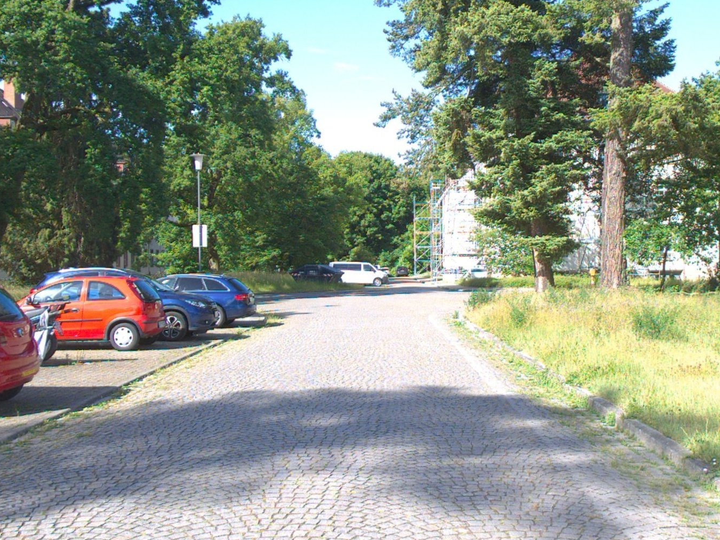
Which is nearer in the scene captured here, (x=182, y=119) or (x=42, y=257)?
(x=182, y=119)

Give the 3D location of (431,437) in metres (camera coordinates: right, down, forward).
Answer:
(0.65, 1.45, 7.88)

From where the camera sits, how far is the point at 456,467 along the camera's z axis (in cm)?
685

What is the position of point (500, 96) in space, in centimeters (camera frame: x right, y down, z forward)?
(530, -626, 3254)

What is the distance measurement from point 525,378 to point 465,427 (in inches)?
185

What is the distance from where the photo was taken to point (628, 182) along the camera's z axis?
120 ft

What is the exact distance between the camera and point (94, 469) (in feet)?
22.7

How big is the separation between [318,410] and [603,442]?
10.1ft

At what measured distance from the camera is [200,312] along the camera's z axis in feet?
65.6

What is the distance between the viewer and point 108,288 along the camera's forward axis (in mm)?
18749

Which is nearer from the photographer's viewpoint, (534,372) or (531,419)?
(531,419)

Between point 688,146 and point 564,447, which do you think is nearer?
point 564,447

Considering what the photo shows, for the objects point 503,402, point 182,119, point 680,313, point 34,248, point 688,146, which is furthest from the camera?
point 34,248

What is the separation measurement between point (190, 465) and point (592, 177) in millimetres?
32150

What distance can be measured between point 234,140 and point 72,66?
37520mm

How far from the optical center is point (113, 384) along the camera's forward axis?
12.5 m

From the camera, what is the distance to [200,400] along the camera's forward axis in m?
10.3

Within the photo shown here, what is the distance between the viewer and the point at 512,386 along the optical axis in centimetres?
1159

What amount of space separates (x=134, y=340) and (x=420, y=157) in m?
20.7

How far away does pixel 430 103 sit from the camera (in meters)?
36.2

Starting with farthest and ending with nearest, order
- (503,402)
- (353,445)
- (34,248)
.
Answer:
(34,248) → (503,402) → (353,445)

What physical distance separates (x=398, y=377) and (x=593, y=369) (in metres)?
2.67

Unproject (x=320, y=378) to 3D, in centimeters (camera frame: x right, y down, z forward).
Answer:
(-53, 141, 1188)
